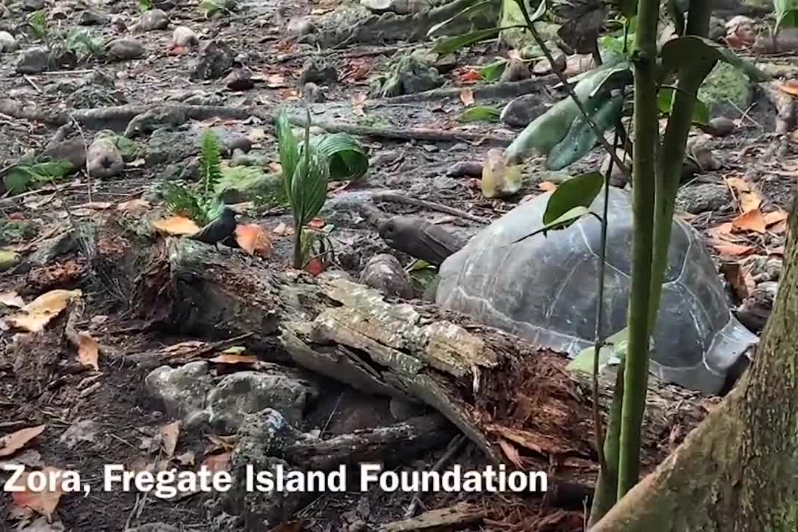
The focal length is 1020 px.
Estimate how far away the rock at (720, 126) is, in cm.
462.5
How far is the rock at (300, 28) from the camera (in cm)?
737.1
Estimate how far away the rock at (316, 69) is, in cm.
621.5
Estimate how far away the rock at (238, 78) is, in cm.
619.9
